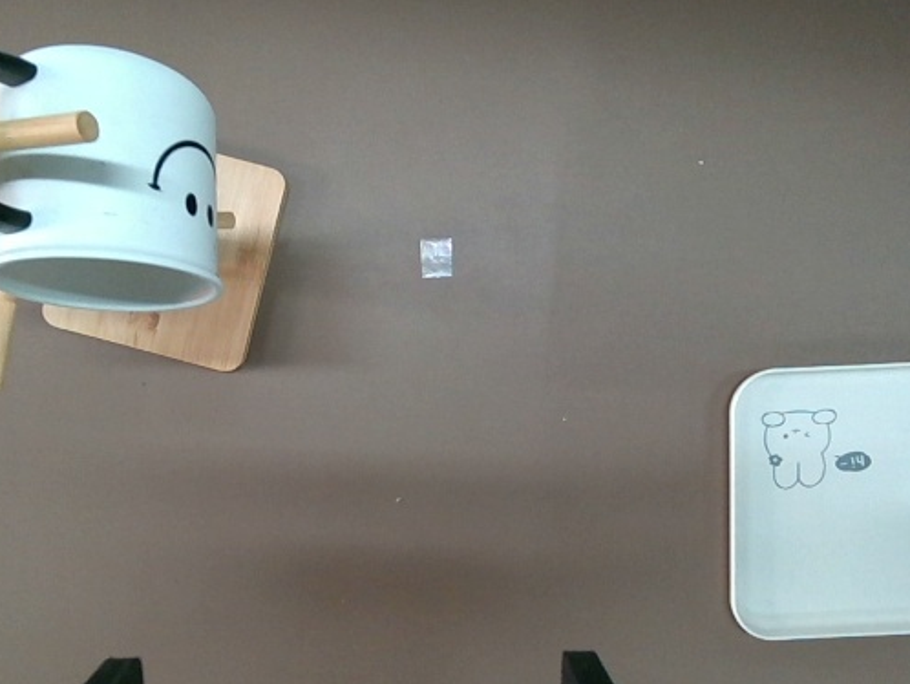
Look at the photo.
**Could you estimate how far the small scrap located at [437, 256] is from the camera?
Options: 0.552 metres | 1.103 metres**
0.552 metres

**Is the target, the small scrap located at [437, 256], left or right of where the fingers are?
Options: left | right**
right

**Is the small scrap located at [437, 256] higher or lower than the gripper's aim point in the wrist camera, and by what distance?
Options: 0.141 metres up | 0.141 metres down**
0.141 metres up

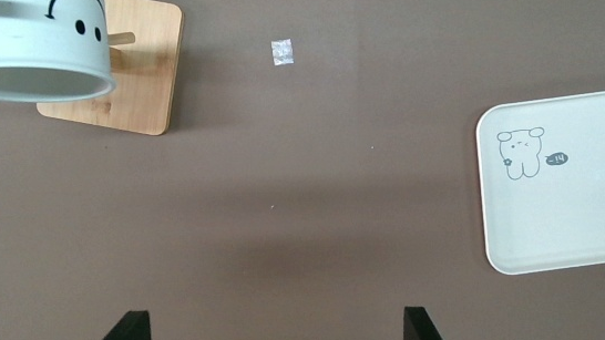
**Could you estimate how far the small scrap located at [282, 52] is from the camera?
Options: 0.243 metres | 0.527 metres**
0.527 metres

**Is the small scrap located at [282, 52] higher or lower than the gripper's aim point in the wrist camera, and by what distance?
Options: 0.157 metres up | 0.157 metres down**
0.157 metres up

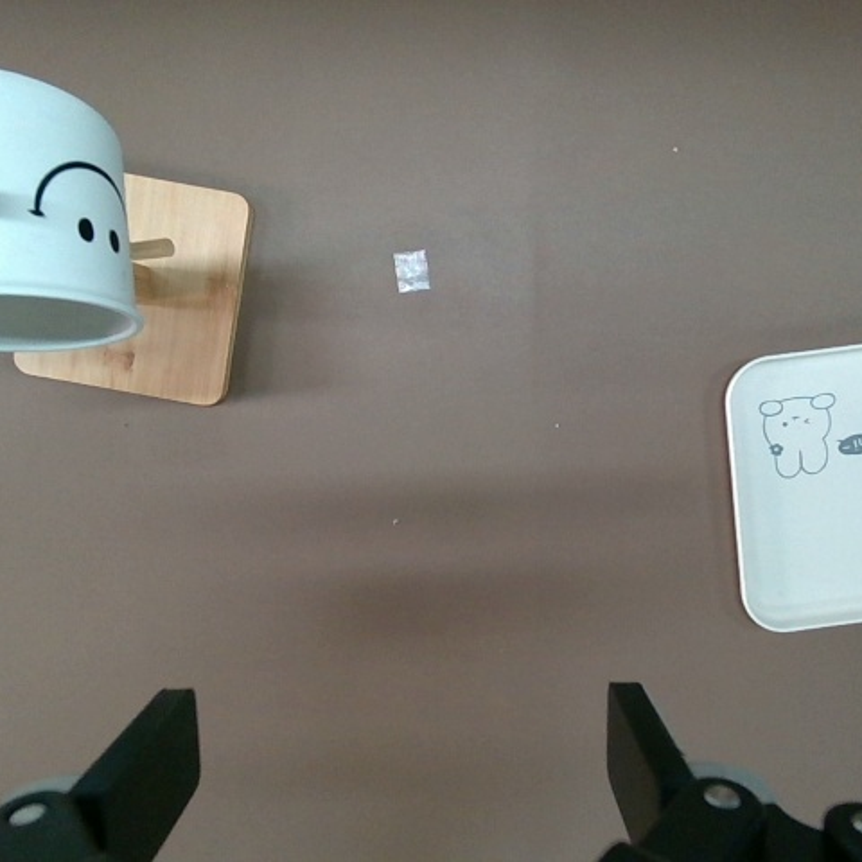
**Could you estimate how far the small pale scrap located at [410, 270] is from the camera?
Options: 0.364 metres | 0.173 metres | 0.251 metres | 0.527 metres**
0.527 metres

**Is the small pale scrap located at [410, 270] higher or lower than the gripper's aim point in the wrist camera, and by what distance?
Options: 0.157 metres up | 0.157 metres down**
0.157 metres up

